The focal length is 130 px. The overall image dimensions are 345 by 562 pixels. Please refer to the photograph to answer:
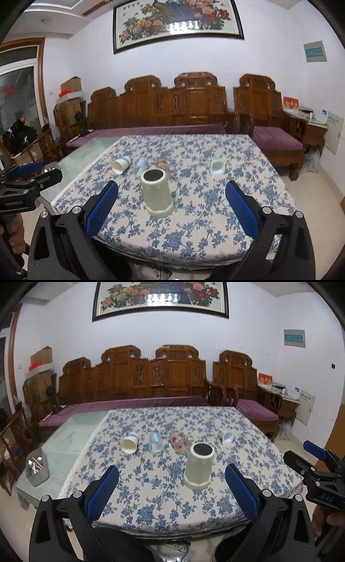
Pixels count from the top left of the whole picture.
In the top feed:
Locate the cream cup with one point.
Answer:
(157, 192)

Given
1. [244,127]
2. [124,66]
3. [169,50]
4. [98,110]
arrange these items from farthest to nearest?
[98,110] > [124,66] > [169,50] > [244,127]

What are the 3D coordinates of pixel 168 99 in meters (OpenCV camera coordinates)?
(-0.039, -0.567, 1.581)

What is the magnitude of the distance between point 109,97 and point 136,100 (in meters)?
0.484

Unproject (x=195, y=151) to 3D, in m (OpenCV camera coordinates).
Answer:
(0.133, 0.031, 0.731)

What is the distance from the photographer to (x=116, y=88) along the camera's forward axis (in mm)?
1729

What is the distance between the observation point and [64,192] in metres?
0.445

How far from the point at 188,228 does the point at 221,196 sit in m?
0.165

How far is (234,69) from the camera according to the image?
1.307 meters

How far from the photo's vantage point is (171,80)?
154.0 centimetres

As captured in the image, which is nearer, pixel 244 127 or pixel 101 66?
pixel 244 127

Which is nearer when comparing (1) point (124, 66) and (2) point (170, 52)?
(2) point (170, 52)

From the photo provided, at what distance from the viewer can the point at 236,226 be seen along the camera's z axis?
29.0 cm

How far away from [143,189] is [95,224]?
0.909 feet

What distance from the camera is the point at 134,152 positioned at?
2.563 ft

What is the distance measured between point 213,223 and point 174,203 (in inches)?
5.83

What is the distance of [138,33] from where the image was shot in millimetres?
1319

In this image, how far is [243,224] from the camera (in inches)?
2.87
